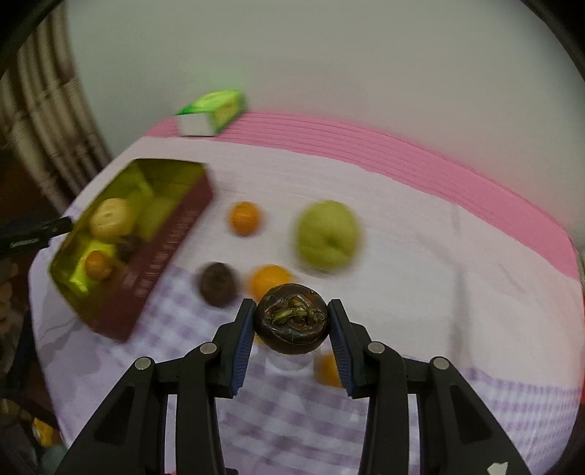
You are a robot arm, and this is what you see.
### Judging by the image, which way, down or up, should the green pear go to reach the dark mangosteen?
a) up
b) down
b

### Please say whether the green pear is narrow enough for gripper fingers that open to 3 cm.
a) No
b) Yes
a

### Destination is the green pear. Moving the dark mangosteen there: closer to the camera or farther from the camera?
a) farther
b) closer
a

